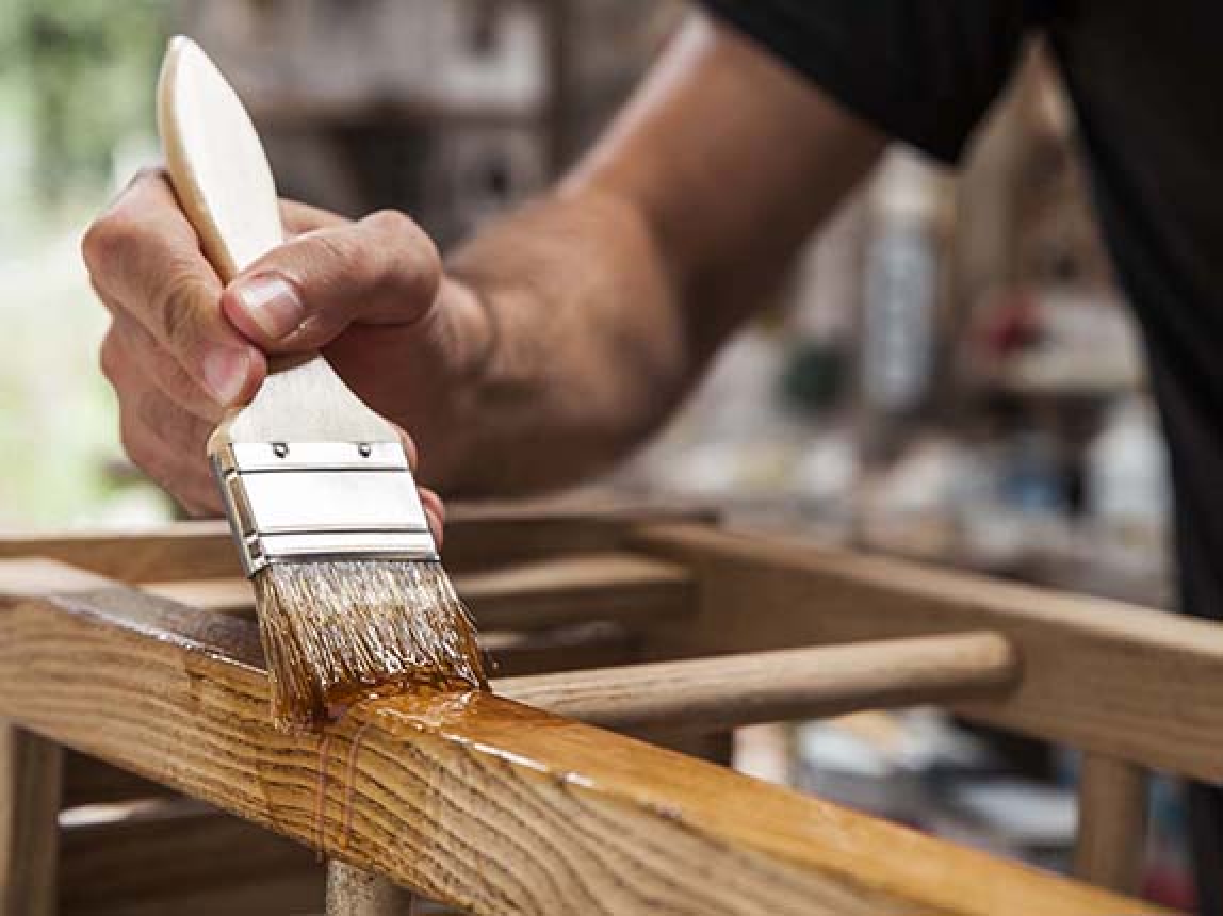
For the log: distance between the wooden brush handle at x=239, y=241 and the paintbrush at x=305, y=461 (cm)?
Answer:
About 8.6 centimetres.
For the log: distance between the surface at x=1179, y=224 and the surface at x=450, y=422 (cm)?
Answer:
About 34.0 centimetres.
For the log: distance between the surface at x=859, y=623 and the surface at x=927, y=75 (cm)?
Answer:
About 29.3 centimetres.
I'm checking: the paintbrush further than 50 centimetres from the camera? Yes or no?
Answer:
Yes.
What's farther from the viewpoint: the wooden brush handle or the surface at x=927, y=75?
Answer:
The surface at x=927, y=75.
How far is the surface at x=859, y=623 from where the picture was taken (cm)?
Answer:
About 87.2 centimetres.
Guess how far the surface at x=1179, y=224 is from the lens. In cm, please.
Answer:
About 107.3 centimetres.
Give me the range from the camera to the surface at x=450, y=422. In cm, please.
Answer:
About 89.7 centimetres.
